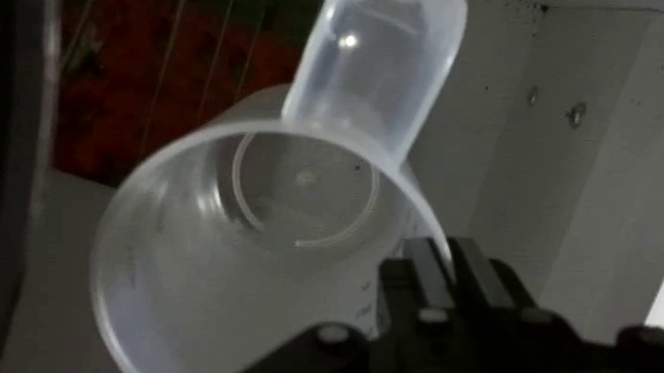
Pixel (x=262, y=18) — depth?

343 millimeters

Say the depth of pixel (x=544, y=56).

309 millimeters

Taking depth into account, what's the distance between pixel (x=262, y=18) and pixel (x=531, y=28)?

127 millimeters

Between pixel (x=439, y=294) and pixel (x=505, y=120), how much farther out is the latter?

191 millimeters

